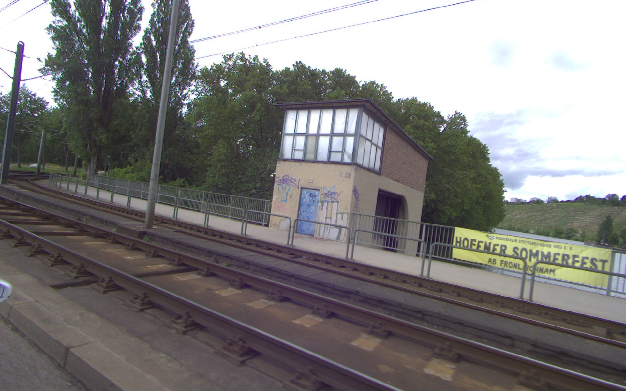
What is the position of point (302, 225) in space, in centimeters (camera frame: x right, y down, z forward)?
(-53, 91, 1397)

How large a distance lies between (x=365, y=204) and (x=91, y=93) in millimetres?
35405

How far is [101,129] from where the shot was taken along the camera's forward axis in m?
35.8

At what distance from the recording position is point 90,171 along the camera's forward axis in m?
37.9

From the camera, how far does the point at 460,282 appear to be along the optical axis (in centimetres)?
823

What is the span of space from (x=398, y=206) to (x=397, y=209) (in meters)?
0.20

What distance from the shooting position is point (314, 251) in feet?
33.1

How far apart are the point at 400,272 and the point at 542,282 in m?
4.53

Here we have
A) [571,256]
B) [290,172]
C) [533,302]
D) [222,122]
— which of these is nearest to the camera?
[533,302]

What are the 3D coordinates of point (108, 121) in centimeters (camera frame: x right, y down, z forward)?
(-2491, -963, 3887)

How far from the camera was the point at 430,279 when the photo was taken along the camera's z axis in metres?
8.04

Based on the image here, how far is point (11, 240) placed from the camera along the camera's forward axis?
231 inches

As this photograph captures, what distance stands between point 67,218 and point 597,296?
45.8 ft

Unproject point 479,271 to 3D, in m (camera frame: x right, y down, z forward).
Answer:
(5.12, 2.02, 9.97)

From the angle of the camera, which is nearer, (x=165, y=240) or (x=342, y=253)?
(x=165, y=240)

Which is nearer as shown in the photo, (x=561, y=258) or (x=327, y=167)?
(x=561, y=258)

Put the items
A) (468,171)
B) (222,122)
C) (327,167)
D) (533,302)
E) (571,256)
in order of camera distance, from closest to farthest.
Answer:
(533,302), (571,256), (327,167), (222,122), (468,171)

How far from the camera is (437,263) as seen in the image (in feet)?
34.2

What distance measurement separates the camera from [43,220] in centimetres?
876

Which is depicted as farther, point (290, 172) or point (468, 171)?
point (468, 171)

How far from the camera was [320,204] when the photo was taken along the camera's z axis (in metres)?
13.5

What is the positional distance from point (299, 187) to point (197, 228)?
16.0 ft

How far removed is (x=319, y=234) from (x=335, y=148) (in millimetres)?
3540
